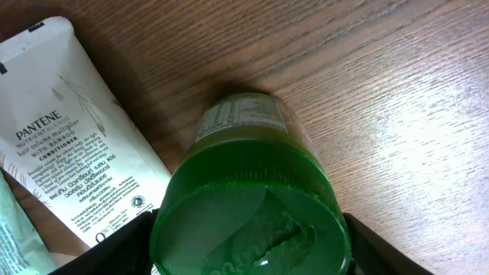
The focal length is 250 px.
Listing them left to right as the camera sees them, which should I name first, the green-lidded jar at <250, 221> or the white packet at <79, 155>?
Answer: The white packet
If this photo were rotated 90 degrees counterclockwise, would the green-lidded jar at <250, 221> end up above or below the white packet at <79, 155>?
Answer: Above
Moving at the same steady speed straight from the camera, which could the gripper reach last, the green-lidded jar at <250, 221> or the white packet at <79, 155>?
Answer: The white packet
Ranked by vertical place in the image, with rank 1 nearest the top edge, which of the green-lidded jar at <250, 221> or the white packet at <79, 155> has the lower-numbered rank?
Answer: The white packet
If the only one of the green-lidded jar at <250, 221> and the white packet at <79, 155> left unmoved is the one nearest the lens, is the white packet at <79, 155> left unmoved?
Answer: No
